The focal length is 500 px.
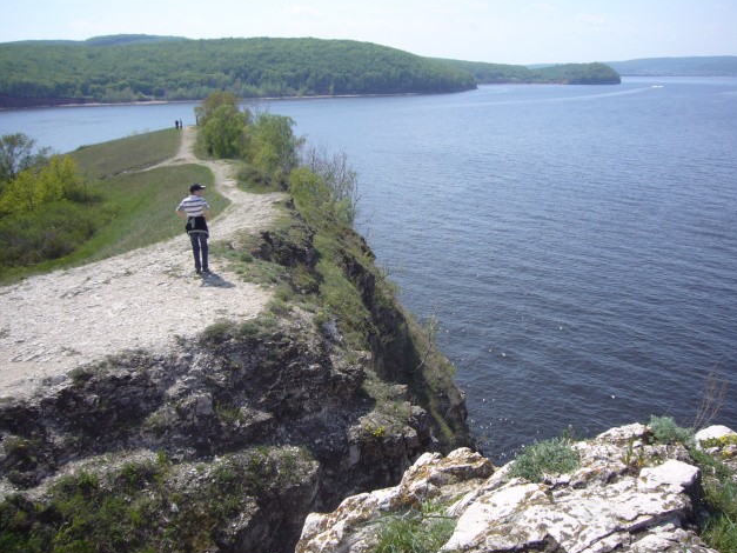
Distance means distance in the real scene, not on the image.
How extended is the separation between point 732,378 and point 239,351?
2855 cm

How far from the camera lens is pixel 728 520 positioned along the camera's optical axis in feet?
23.0

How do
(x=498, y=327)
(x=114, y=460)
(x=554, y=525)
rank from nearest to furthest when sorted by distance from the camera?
(x=554, y=525)
(x=114, y=460)
(x=498, y=327)

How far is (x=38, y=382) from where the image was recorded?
12.3 meters

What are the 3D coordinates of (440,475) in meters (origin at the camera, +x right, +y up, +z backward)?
(1.43, -3.96, -9.94)

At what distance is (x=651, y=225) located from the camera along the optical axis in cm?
4775

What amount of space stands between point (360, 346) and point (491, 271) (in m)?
23.5

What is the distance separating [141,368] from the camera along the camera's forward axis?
1343cm

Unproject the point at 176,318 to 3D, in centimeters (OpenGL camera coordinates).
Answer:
(-586, -128, -1559)

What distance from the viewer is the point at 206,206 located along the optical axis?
660 inches

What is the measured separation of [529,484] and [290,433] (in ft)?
26.8

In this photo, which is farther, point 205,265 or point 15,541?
point 205,265

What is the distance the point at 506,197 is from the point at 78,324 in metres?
52.0

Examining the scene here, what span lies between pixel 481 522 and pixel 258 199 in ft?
90.8

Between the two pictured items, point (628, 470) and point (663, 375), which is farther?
point (663, 375)

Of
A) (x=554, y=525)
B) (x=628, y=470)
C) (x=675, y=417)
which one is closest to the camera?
(x=554, y=525)

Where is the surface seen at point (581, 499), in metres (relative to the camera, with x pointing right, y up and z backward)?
(3.24, -3.39, -7.55)

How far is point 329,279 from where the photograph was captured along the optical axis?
85.7 ft

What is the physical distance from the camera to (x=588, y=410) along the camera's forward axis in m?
27.7

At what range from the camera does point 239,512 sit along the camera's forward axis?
12.1 metres

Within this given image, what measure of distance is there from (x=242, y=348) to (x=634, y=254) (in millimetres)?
38407

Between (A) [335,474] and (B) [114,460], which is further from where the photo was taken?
(A) [335,474]

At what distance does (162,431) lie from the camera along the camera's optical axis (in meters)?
12.8
